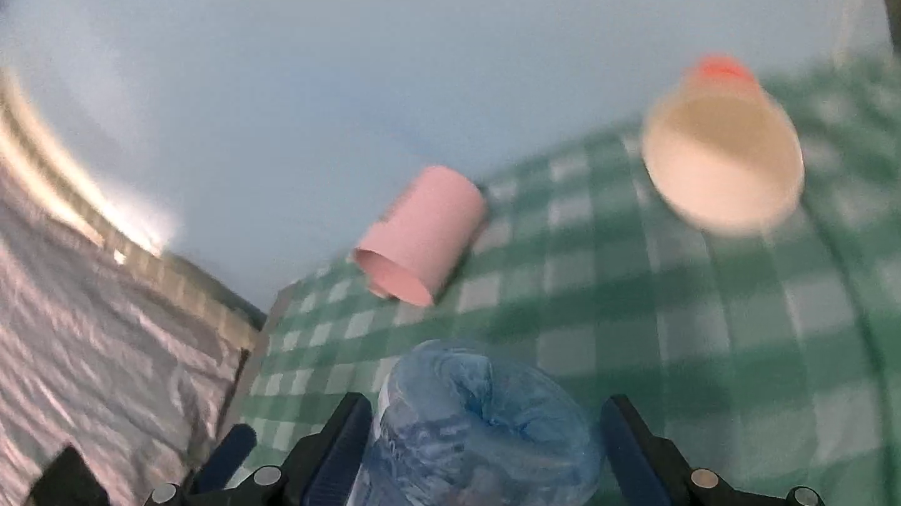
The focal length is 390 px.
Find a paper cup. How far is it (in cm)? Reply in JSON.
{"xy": [411, 250], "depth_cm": 26.4}
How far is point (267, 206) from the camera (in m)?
0.442
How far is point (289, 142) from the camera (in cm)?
36.2
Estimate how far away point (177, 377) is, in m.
0.520
